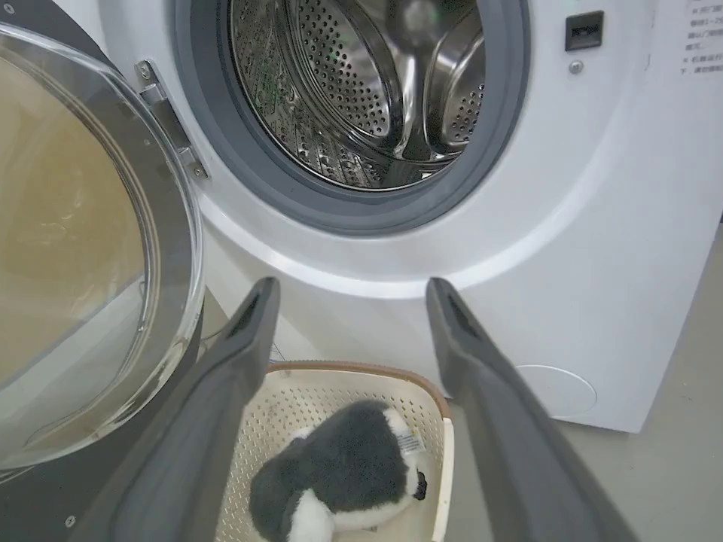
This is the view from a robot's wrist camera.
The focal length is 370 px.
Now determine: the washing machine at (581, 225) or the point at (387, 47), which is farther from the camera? the point at (387, 47)
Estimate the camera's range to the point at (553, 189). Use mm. 316 mm
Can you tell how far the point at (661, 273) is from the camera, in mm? 312 mm
